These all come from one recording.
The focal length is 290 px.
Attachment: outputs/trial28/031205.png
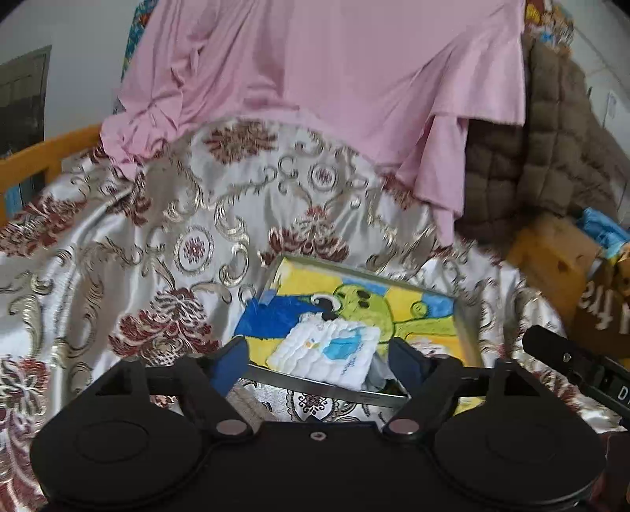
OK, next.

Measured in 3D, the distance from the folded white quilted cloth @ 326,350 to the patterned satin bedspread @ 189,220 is 0.312 m.
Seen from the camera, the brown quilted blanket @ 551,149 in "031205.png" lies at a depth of 0.468 m.
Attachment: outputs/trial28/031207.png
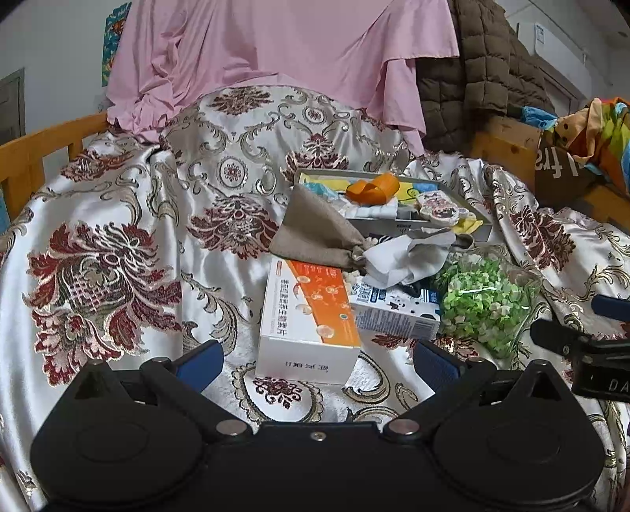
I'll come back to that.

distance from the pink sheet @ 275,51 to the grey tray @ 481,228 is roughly 0.924 m
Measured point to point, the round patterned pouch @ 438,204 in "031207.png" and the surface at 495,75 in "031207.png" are 0.567 m apart.
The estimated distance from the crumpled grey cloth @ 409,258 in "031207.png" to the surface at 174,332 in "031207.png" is 0.253 m.
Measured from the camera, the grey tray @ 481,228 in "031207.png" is 0.459 m away.
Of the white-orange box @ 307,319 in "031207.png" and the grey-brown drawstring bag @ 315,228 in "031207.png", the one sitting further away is the grey-brown drawstring bag.
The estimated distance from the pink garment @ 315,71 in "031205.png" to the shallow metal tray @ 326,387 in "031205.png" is 0.870 m.
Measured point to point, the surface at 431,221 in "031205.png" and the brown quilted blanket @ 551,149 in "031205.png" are 0.359 m apart.
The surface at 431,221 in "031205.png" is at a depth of 0.651 m.
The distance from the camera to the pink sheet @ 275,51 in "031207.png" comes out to 0.836 m.
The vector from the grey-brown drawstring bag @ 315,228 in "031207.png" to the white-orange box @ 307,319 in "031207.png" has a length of 0.183 m.
